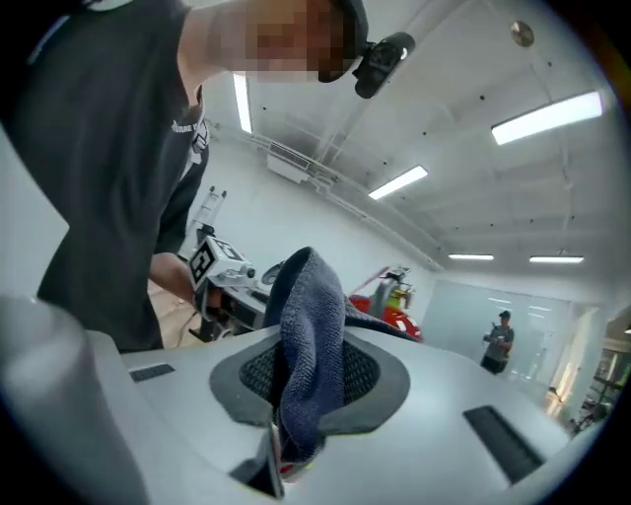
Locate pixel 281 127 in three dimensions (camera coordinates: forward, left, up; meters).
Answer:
(2.587, 0.664, 2.574)

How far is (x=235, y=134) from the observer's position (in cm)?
283.6

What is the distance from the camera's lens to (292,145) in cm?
302.6

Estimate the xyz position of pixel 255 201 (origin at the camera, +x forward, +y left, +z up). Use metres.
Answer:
(3.428, 1.401, 1.186)

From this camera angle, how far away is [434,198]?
117.70 inches

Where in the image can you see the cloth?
(314,297)

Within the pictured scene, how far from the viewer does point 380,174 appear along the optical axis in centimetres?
315.3

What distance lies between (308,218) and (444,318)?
17.516 ft

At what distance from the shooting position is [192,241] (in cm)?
289.3

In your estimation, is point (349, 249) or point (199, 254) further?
point (349, 249)

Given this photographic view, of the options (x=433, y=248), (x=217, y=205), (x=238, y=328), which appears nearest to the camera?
(x=238, y=328)

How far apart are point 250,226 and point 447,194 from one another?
15.386 feet

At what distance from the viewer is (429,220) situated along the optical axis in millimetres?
3832

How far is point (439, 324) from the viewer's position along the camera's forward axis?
373.4cm

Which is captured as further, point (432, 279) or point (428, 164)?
point (432, 279)

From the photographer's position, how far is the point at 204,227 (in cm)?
266.2

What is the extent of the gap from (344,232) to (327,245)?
1.961 ft

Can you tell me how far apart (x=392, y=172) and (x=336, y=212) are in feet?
5.619
